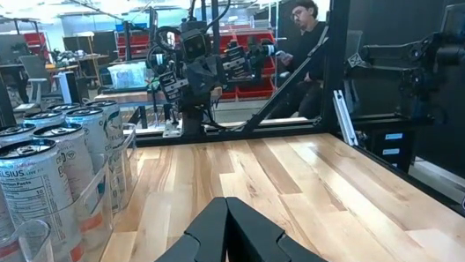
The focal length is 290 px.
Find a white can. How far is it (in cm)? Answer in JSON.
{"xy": [88, 116], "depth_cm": 41.0}
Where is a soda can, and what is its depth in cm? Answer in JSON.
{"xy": [27, 162], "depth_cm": 25.0}
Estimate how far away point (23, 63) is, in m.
3.41
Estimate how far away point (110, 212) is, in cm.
39.9
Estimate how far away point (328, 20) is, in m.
0.68
